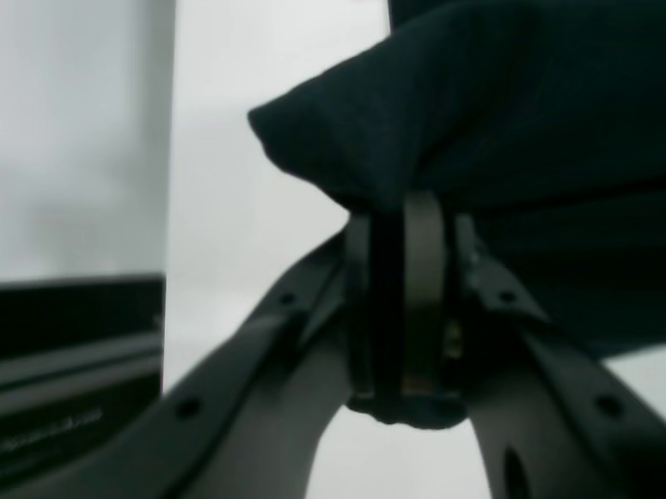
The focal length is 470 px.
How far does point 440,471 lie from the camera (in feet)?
0.872

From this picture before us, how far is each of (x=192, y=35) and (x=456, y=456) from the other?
0.368 metres

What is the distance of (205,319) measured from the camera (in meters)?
0.365

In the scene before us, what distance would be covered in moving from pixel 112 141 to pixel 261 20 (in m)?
0.244

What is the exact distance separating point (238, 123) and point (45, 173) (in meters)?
0.235

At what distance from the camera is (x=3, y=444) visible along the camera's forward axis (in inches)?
41.09

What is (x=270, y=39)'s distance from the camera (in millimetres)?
348

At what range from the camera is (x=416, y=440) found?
27.5 centimetres

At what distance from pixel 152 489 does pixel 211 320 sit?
0.319 meters

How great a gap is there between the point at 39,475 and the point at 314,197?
4.147 ft

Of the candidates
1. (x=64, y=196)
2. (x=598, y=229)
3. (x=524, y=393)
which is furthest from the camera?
(x=64, y=196)

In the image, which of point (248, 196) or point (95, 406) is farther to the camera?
point (95, 406)

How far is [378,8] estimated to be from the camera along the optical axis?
294mm

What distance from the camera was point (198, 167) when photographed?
1.240 ft

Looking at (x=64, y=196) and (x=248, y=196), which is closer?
(x=248, y=196)

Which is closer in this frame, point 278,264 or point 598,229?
point 598,229

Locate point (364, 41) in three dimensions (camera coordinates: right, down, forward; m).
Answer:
(0.021, -0.133, 0.299)

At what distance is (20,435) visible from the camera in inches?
41.69

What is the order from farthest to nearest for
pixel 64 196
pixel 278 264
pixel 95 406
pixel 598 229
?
pixel 95 406, pixel 64 196, pixel 278 264, pixel 598 229

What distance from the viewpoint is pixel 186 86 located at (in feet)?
1.292

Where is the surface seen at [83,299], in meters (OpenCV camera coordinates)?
(-0.588, 0.120, 1.220)

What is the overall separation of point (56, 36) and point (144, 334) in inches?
38.73

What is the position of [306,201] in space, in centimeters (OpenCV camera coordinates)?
(-1.7, -3.3, 32.5)
